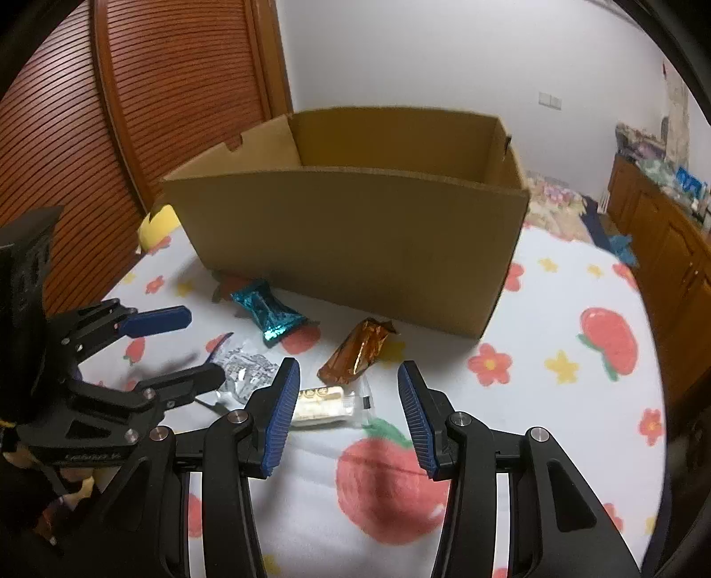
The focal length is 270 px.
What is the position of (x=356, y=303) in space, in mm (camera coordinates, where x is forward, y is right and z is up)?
(218, 7, -7)

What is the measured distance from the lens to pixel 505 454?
61mm

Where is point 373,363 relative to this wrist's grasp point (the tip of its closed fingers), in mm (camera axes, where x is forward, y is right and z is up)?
(59, 17, -12)

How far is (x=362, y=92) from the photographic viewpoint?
1.559 meters

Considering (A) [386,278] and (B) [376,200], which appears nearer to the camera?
(B) [376,200]

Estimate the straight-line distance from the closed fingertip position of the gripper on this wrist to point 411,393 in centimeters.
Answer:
4.1

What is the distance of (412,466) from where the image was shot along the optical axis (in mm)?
135

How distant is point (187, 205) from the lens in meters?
0.213

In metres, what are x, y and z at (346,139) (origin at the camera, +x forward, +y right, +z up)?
(0.342, -0.002, 0.218)

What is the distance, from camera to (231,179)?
16.4cm

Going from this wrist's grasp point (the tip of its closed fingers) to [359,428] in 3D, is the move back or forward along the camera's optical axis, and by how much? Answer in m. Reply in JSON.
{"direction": "forward", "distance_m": 0.027}

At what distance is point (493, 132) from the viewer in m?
0.247

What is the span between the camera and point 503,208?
0.110m

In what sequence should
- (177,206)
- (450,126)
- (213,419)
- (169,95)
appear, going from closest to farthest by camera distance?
(213,419)
(177,206)
(450,126)
(169,95)

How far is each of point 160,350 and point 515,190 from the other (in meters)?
0.302

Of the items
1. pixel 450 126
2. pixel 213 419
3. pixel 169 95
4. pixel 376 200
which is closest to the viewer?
pixel 376 200

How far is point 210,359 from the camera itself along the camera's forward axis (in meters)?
0.198

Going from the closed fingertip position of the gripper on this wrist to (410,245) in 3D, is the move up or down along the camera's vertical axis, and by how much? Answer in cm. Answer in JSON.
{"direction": "up", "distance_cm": 6.4}

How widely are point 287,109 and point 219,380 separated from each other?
219.6cm

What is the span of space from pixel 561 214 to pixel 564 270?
0.888 metres

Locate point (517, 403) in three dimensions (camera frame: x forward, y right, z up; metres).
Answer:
(0.148, 0.115, -0.073)

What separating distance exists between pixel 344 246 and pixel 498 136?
0.676 feet

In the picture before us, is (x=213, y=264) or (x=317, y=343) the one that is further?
(x=213, y=264)

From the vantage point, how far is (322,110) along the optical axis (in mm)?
320

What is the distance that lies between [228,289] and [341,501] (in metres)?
0.219

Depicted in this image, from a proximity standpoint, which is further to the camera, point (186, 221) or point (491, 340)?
point (186, 221)

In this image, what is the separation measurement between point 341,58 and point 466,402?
2139 mm
